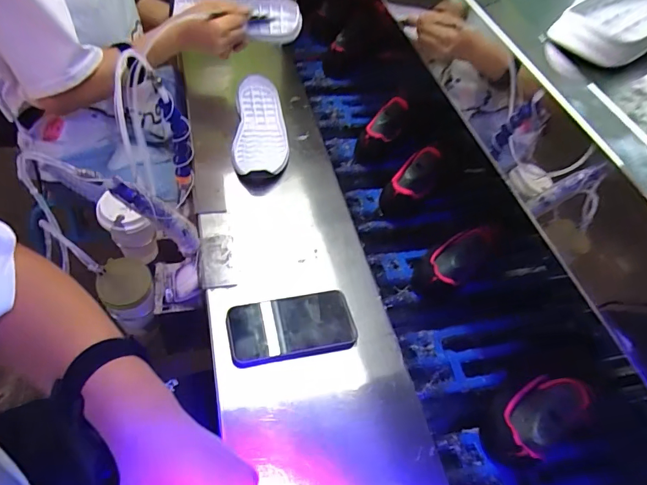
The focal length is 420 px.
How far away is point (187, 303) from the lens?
0.610 m

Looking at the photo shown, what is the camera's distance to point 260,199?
0.719 meters

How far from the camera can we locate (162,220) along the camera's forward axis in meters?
0.533

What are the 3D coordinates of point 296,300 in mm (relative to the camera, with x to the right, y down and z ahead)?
(-38, 80, 580)

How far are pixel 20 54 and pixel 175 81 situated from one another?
1.652 feet

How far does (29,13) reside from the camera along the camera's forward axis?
0.524 meters

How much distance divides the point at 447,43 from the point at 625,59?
0.509 metres

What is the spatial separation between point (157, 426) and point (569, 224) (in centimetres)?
81.0

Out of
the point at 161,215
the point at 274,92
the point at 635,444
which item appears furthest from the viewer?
the point at 274,92

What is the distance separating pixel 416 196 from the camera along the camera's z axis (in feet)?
2.387

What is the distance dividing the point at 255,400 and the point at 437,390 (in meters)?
0.261

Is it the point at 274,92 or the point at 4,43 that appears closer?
the point at 4,43

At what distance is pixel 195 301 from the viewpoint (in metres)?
0.609

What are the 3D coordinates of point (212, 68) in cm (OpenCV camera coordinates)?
(-35.8, -55.8, 133.1)

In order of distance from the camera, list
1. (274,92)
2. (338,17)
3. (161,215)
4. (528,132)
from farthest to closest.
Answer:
(338,17)
(528,132)
(274,92)
(161,215)

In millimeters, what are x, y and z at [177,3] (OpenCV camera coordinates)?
(-284, -465, 802)

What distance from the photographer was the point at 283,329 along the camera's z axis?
54.4cm

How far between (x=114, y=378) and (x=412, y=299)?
480 mm

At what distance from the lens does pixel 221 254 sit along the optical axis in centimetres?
61.0

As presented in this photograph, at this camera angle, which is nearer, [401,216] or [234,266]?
[234,266]

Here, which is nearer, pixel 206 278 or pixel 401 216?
pixel 206 278

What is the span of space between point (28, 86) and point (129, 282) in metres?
0.338

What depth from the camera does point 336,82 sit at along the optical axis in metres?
1.030
